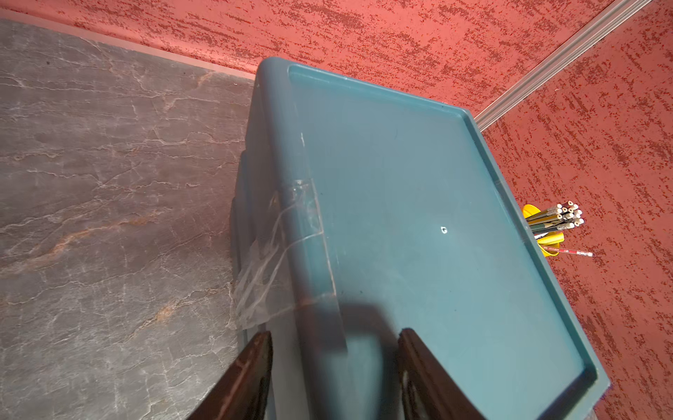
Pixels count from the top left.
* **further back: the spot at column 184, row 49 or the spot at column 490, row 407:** The spot at column 184, row 49.
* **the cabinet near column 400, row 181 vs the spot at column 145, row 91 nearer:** The cabinet near column 400, row 181.
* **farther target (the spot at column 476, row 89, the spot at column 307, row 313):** The spot at column 476, row 89.
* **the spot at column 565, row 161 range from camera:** 56.0 centimeters.
